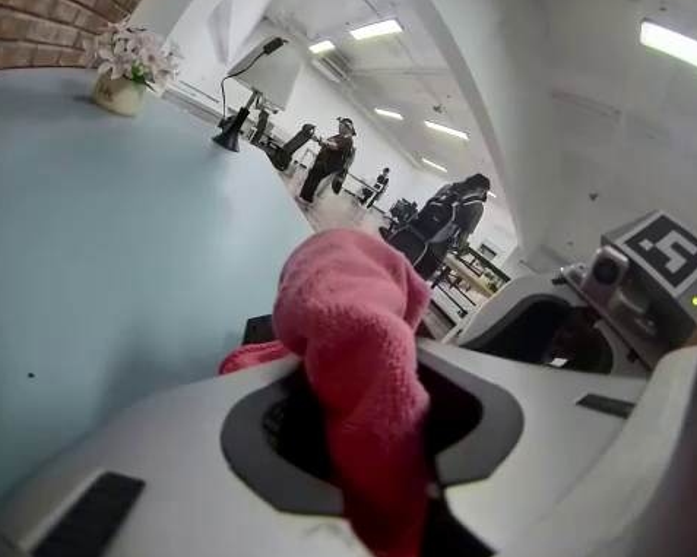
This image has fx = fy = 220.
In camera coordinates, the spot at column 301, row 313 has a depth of 8 centimetres.
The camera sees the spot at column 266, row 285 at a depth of 25 centimetres.
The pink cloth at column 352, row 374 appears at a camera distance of 8 centimetres.
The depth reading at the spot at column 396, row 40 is 209 centimetres.
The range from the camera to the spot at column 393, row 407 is 7 centimetres.
